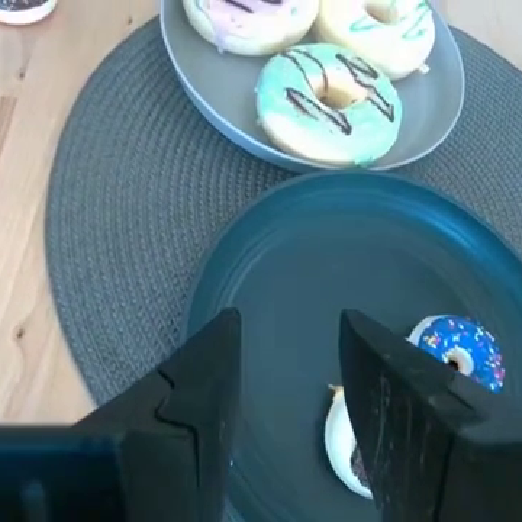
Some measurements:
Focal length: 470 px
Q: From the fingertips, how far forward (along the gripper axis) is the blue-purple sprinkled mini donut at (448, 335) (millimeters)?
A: around 105 mm
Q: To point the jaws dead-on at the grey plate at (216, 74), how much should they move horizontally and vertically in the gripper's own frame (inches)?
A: left: 1.2 in, then up: 2.4 in
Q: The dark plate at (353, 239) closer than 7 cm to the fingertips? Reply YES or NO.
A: NO
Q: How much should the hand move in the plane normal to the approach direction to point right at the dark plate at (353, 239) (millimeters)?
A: right: 45 mm, then down: 24 mm
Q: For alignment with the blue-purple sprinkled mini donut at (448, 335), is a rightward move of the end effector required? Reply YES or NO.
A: YES
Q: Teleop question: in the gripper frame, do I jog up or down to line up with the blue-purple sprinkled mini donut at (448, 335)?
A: down
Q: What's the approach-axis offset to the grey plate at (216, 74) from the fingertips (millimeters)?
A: around 205 mm
